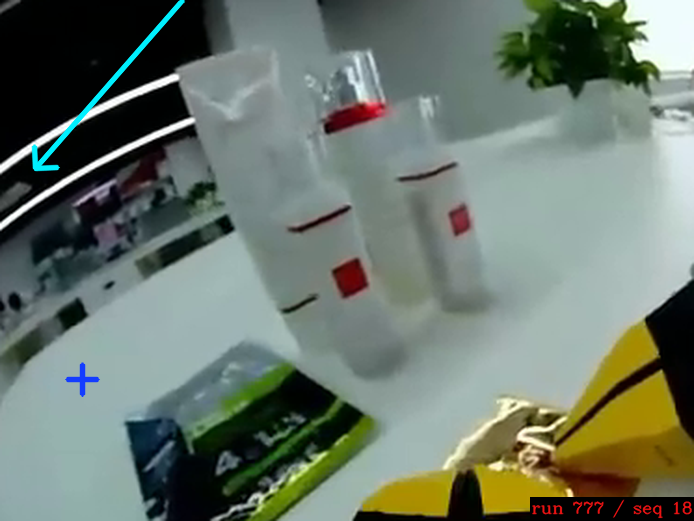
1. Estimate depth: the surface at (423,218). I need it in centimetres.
21.3
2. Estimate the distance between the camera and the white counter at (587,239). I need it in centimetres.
25.1
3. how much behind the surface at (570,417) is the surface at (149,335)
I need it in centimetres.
32.0
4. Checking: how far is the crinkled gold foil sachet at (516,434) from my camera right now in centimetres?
12.0
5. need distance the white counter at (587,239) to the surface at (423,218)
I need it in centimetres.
13.8
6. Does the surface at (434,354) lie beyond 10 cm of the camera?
Yes
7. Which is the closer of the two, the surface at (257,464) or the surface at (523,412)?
surface at (523,412)
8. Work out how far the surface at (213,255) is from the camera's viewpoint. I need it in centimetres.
76.7
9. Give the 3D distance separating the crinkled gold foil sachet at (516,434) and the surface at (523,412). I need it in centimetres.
1.0
